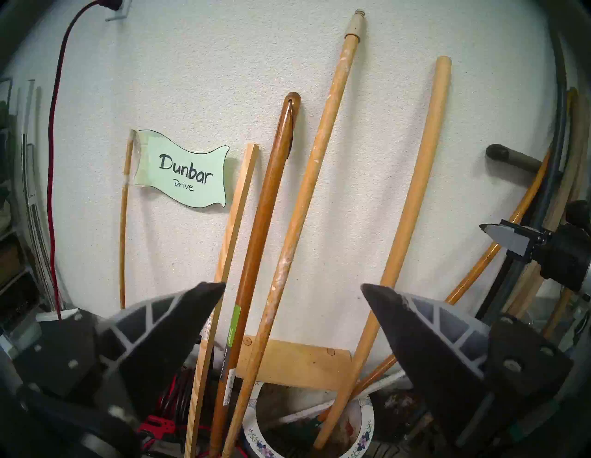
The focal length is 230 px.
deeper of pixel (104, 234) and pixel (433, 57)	pixel (104, 234)
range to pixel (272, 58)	396 millimetres
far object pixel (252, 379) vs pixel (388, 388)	pixel (388, 388)
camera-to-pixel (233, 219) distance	443 millimetres
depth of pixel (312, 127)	448 millimetres
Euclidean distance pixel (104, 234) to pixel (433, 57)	918 millimetres
